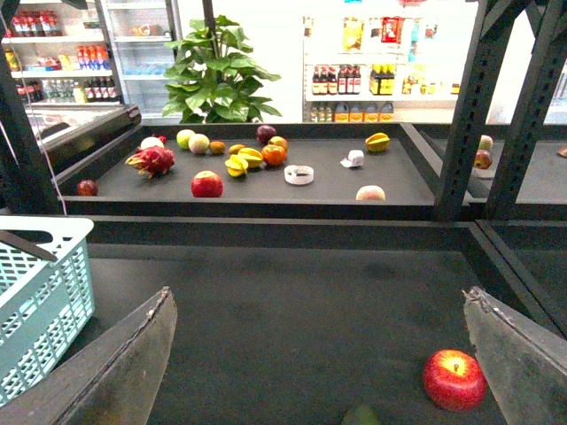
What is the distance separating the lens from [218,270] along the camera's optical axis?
78.8cm

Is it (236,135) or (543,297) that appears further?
(236,135)

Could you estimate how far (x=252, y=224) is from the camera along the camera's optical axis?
832mm

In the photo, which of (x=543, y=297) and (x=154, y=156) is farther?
(x=154, y=156)

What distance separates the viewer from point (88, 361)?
0.231 feet

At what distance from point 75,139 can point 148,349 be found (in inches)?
53.94

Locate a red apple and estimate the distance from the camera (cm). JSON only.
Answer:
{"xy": [454, 379], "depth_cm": 47.9}

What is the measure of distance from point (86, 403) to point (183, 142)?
1497mm

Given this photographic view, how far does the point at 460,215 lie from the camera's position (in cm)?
87.5

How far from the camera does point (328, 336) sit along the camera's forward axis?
0.63 m

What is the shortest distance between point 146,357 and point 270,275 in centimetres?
69.6

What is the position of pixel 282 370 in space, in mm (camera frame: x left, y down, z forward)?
(3, 250, 572)

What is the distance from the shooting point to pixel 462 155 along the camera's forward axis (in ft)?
2.48

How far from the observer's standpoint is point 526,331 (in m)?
0.08

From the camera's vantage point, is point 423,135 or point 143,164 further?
point 423,135

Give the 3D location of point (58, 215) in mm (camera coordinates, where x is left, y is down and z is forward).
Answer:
(610, -4, 948)

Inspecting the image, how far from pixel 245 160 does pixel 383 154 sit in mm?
539

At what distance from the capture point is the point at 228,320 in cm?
66.5
